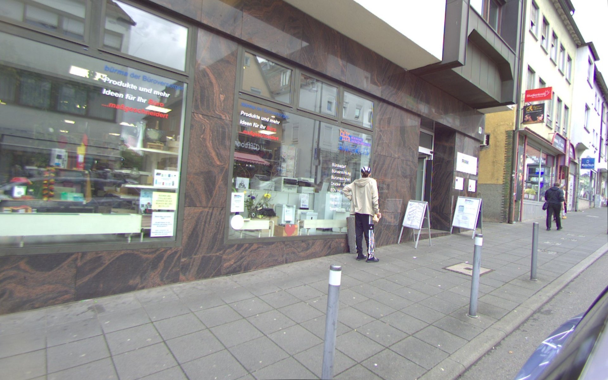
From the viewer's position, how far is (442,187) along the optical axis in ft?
30.6

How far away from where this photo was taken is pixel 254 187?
637cm

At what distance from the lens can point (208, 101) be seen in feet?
14.0

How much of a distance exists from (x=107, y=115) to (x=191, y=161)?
8414mm

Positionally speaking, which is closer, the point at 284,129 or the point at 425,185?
the point at 425,185

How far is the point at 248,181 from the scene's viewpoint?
6.30 m

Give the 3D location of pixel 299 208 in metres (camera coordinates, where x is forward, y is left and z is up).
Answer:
(6.54, 0.01, -0.43)

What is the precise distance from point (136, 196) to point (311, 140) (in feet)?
21.8

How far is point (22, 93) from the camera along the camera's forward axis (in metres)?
4.82

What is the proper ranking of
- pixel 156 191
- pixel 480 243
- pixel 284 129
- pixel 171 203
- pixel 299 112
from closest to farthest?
1. pixel 171 203
2. pixel 156 191
3. pixel 299 112
4. pixel 480 243
5. pixel 284 129

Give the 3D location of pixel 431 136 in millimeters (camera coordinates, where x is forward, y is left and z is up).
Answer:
(9706, -4065, 1484)

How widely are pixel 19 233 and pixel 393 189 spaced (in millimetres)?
6351

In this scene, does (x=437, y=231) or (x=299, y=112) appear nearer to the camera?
(x=299, y=112)

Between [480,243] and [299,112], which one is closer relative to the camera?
[299,112]

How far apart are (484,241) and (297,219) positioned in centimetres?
509

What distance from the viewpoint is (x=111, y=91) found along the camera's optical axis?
3.49 metres

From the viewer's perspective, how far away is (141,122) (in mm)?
4457

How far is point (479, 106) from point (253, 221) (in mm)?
8301

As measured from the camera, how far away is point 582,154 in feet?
66.3

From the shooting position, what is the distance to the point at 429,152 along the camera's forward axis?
31.8 ft

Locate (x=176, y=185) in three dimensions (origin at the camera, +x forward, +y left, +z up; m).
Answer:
(4.10, 1.62, 0.02)

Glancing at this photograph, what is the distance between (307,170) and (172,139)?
6.02m

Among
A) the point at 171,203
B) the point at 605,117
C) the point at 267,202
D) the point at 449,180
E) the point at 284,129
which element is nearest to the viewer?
the point at 171,203
